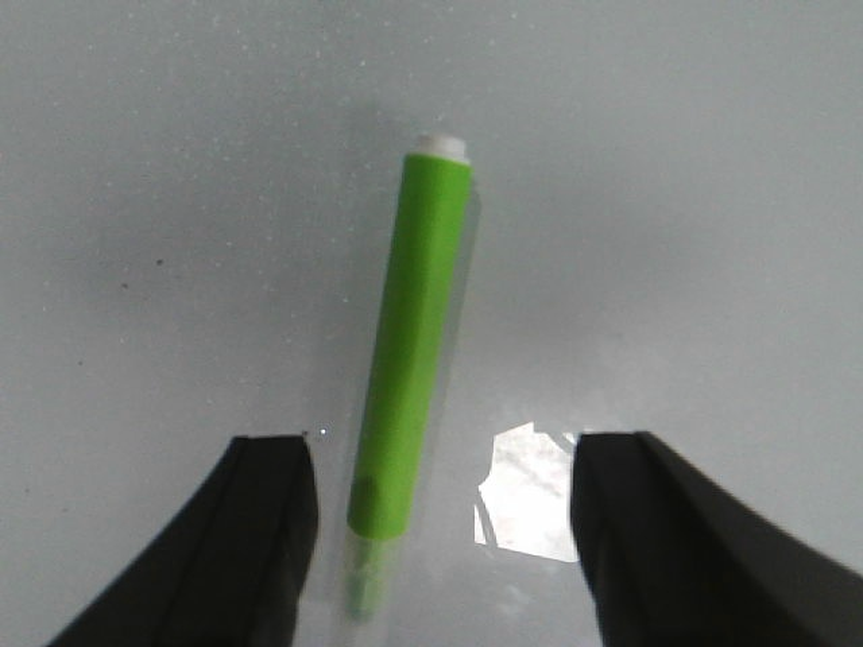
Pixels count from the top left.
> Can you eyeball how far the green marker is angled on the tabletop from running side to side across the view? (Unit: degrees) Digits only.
80
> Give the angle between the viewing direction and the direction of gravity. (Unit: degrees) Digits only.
9
